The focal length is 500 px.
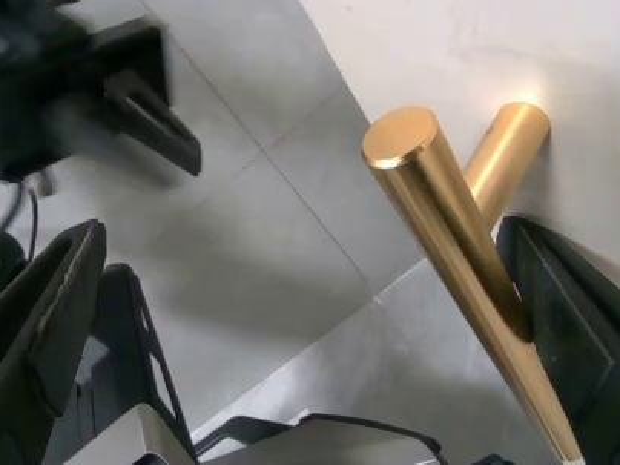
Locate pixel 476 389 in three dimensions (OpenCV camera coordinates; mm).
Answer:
(250, 237, 773)

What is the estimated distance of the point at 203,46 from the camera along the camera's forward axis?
52.4 cm

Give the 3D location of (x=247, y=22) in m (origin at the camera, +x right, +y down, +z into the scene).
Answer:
(-0.063, -0.215, 0.518)

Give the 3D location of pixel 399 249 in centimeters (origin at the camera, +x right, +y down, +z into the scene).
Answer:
(14.5, 2.8, 83.2)

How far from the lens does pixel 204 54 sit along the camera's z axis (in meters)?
0.531

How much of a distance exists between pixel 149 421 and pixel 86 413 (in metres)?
0.104

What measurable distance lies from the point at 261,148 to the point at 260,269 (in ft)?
0.760

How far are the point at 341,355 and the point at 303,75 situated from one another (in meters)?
0.539

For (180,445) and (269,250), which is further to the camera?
(269,250)

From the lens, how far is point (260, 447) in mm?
639

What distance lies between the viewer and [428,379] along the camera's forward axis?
824mm

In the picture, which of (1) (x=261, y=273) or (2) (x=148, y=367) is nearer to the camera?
(2) (x=148, y=367)

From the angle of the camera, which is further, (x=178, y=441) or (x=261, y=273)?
(x=261, y=273)

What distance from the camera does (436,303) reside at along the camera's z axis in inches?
34.94

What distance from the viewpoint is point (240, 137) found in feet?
2.069

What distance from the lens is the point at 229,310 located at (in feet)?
2.758

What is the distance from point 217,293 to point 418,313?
35.5 cm

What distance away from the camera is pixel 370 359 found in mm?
889

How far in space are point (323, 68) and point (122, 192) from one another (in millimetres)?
306

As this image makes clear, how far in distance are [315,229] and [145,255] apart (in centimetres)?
25.7

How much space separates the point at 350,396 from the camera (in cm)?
87.5
